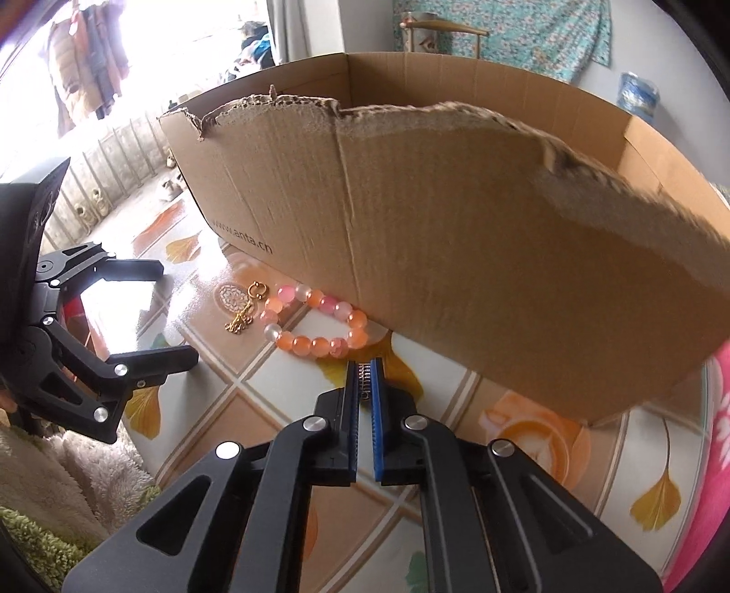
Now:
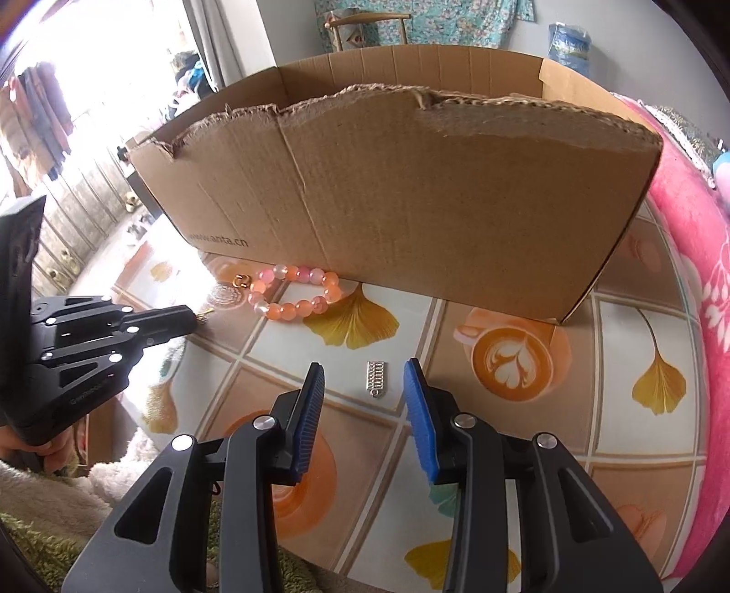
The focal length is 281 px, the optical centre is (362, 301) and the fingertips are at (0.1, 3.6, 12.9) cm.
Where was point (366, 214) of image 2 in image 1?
[421, 269]
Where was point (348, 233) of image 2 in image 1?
[393, 282]
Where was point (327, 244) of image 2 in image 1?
[364, 285]
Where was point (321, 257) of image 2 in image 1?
[353, 292]
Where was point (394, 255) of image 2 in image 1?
[439, 320]
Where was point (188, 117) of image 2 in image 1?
[228, 91]
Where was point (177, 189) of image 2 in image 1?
[204, 169]
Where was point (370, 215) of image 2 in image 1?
[426, 272]
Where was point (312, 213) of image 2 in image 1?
[355, 247]
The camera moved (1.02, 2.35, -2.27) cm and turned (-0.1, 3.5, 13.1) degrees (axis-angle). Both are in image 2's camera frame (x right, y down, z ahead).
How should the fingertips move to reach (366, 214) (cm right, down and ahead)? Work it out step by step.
Match in image 1: (421, 269)
Lens distortion: small
Without the rotation = (421, 269) rotated by (0.1, -3.5, -13.1) degrees = (395, 258)
Parallax in y = 258 − 214 = 44 px
Pixels from centre = 258 − 301 = -43 px
Depth = (focal length × move down − pixels from centre × move ahead) ÷ parallax = (281 × 2.35 − (-43) × (-2.27)) ÷ 44 = (660.35 − 97.61) ÷ 44 = 562.74 ÷ 44 = 12.8 cm
Right of the camera = (x − centre x) × depth ÷ focal length = (366 − 362) × 12.8 ÷ 281 = 0.2 cm
Down from the camera = (y − centre y) × depth ÷ focal length = (214 − 301) × 12.8 ÷ 281 = -4.0 cm
From the fingertips = (right, down, depth) − fingertips = (0.2, -4.0, 12.8) − (0.1, 3.6, 12.9) = (0.1, -7.6, -0.1) cm
Between the fingers? no
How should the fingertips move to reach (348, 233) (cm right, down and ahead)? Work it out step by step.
Match in image 1: (393, 282)
Lens distortion: small
Without the rotation = (393, 282) rotated by (0.1, -3.5, -13.1) degrees = (371, 277)
Parallax in y = 277 − 233 = 44 px
Pixels from centre = 277 − 301 = -24 px
Depth = (focal length × move down − pixels from centre × move ahead) ÷ parallax = (281 × 2.35 − (-24) × (-2.27)) ÷ 44 = (660.35 − 54.48) ÷ 44 = 605.87 ÷ 44 = 13.8 cm
Right of the camera = (x − centre x) × depth ÷ focal length = (348 − 362) × 13.8 ÷ 281 = -0.7 cm
Down from the camera = (y − centre y) × depth ÷ focal length = (233 − 301) × 13.8 ÷ 281 = -3.3 cm
From the fingertips = (right, down, depth) − fingertips = (-0.7, -3.3, 13.8) − (0.1, 3.6, 12.9) = (-0.8, -6.9, 0.9) cm
Between the fingers? no
